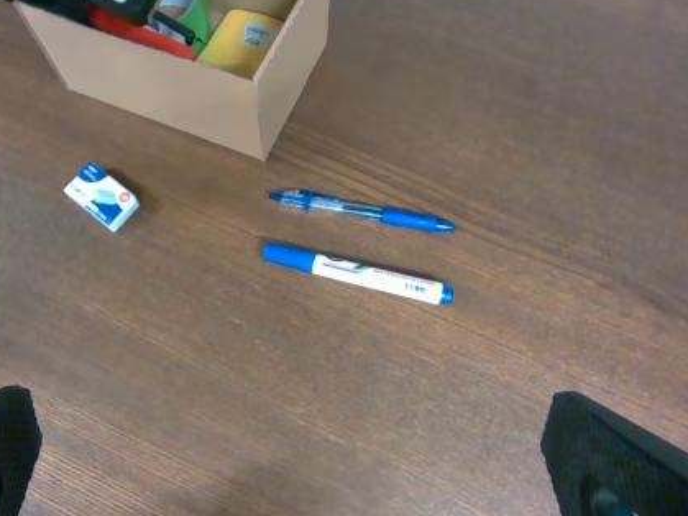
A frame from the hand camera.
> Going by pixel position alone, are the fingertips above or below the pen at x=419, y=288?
below
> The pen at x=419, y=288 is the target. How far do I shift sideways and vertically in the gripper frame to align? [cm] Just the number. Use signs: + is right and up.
(8.8, -13.1)
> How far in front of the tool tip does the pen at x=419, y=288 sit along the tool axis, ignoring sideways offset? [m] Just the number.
0.253
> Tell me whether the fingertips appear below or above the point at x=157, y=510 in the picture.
above
